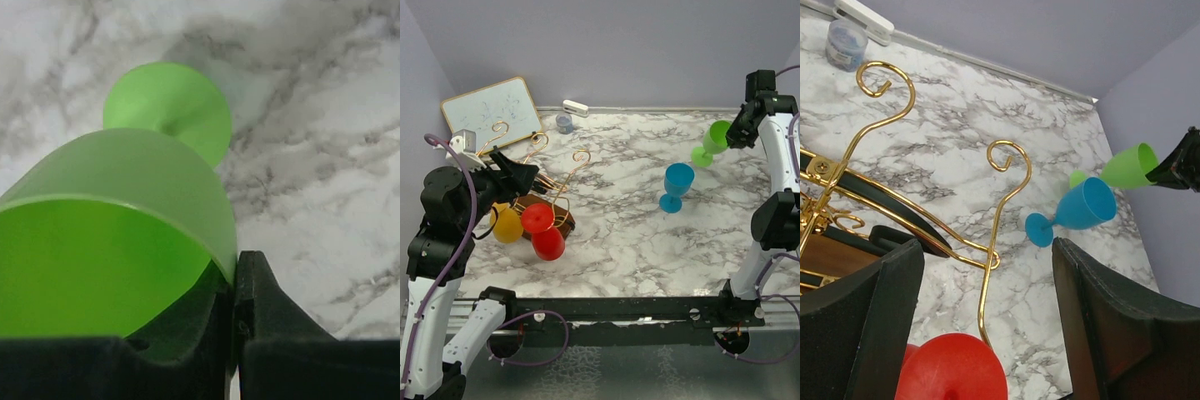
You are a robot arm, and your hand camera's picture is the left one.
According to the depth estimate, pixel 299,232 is thirty-three centimetres from the camera.
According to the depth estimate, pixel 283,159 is thirty-one centimetres from the camera.
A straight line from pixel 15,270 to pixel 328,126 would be twenty-two centimetres long.
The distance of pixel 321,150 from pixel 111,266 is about eighteen centimetres.
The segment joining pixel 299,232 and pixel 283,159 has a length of six centimetres.
